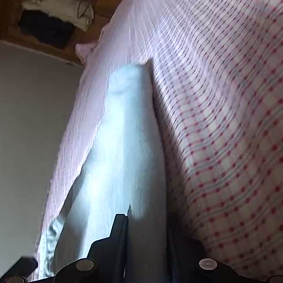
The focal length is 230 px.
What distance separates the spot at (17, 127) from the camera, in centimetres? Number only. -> 235.9
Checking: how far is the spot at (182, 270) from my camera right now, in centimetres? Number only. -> 7.4
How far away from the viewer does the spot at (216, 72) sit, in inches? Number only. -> 5.3
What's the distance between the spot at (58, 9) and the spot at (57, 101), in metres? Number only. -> 1.422
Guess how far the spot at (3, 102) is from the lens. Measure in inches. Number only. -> 97.7
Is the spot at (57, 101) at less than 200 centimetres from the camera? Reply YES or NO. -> NO
